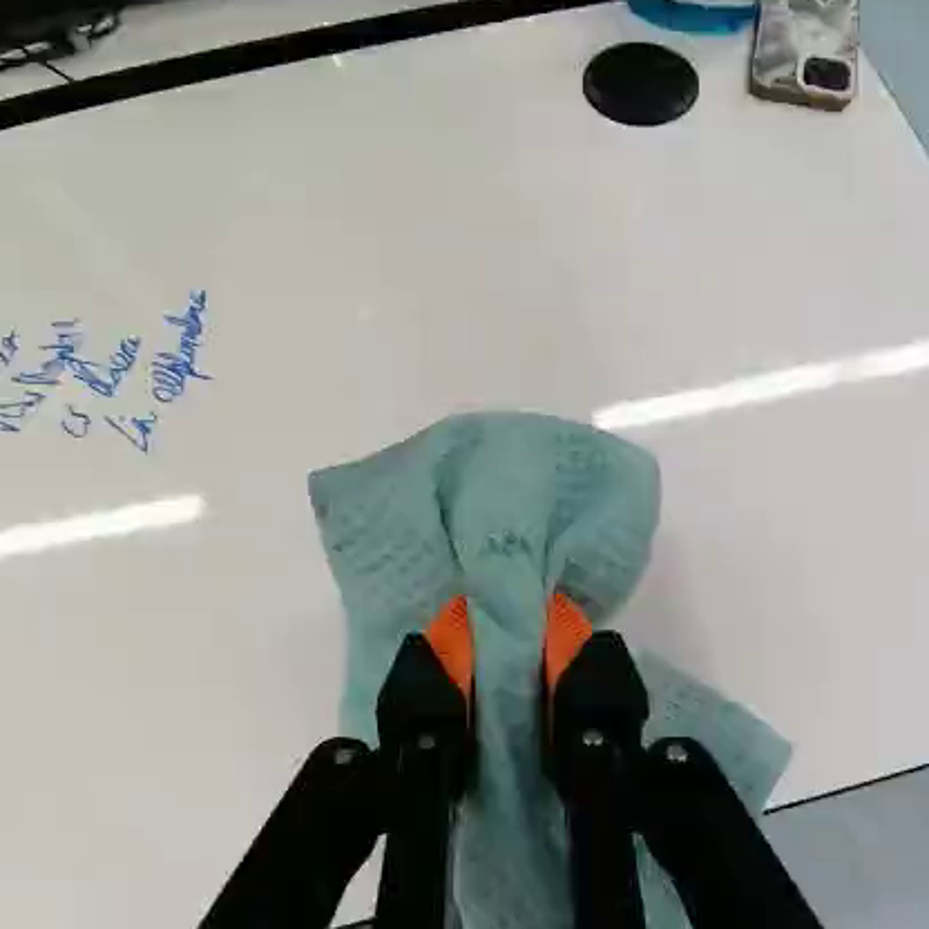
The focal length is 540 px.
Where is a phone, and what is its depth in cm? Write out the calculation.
Pixel: (805, 48)
Edges: (755, 34), (855, 39)
Span in the image = sqrt((855 - 755)^2 + (39 - 34)^2) = 100 px
Physical span ≈ 8.0 cm
Depth = focal length * physical span / span in the image = 540 * 8.0 / 100 = 43.2 cm
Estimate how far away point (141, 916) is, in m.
0.252
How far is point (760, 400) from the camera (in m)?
0.340
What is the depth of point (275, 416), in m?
0.335
